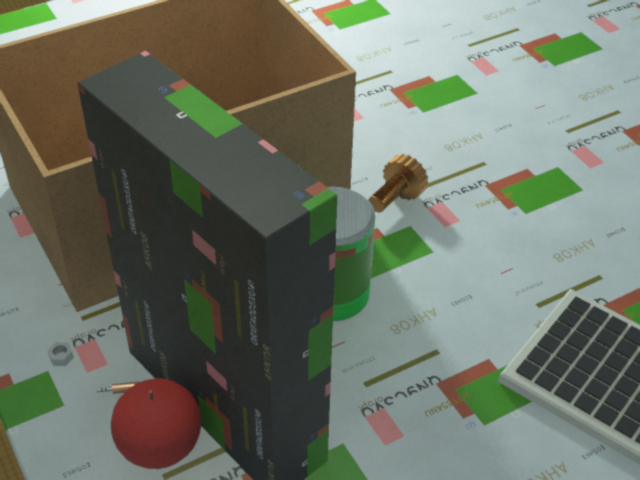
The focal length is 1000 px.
Let me know the depth of the box at (218, 263). Tell me briefly.
Roughly 0.660 m from the viewpoint.
depth of the bolt at (400, 182)
Tell me briefly.
Roughly 1.028 m.
What's the range from the camera to the nut at (58, 349)? Tell me briefly.
Close to 0.904 m.
Let me know the depth of the spot at pixel (271, 6). Tell me briefly.
Maybe 1.033 m.
Compare the depth of the spot at pixel (552, 105) and the spot at pixel (141, 59); which is closer to the camera? Tell me briefly.
The spot at pixel (141, 59) is closer to the camera.
